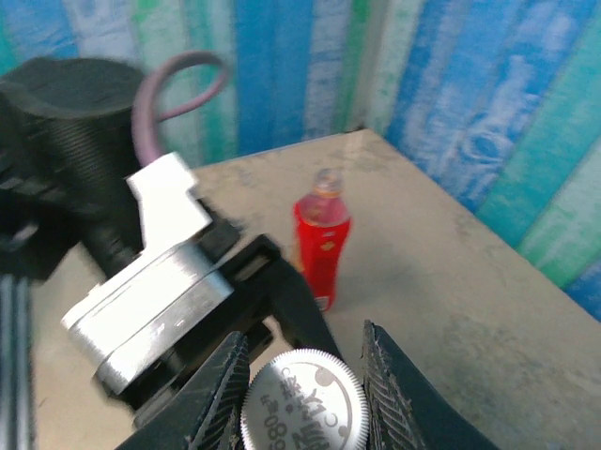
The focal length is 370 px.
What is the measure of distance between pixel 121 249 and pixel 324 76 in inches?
27.65

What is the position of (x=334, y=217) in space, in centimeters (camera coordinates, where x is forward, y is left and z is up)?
(38.9, -3.6, 0.5)

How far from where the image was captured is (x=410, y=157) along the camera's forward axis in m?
0.808

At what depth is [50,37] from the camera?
519 millimetres

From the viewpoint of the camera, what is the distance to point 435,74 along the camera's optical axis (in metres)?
0.694

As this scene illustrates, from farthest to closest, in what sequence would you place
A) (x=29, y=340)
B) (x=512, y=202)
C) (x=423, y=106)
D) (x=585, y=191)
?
(x=423, y=106) → (x=512, y=202) → (x=585, y=191) → (x=29, y=340)

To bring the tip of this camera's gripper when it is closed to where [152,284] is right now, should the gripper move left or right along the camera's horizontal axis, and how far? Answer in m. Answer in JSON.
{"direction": "left", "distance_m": 0.045}

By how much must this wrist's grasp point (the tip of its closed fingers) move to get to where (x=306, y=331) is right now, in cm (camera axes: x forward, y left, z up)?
(6.3, -0.1, -1.4)

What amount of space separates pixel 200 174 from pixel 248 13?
0.297 meters

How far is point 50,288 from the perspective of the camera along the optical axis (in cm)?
50.4

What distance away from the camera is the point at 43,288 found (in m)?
0.504

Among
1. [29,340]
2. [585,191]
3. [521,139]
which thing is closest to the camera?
[29,340]

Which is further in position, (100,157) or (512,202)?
(512,202)

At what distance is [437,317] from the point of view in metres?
0.517

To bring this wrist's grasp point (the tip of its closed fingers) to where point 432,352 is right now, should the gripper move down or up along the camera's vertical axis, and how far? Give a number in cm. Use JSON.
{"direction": "down", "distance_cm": 13.7}

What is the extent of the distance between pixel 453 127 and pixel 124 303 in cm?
70.4

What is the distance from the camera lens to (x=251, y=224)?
620mm

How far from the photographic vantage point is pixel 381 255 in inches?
23.28

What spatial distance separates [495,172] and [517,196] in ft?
0.182

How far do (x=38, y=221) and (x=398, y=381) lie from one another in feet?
0.685

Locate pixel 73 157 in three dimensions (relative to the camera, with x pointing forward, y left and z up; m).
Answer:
(0.154, 0.096, 0.027)

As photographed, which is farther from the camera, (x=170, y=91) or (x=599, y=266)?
(x=170, y=91)

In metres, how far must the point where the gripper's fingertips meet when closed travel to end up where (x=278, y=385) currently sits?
0.028

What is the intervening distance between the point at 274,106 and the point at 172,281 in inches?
28.60

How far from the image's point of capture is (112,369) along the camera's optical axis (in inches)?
3.97

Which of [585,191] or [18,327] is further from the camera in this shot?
[585,191]

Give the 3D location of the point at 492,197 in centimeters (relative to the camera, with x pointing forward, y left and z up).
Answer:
(65.6, -34.4, 4.6)
